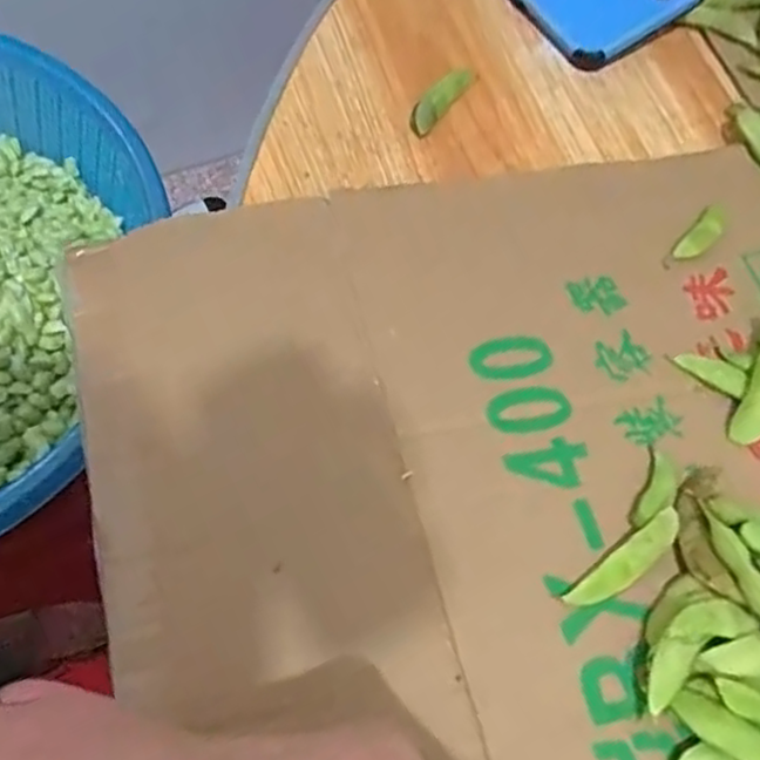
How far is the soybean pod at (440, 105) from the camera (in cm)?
40.5
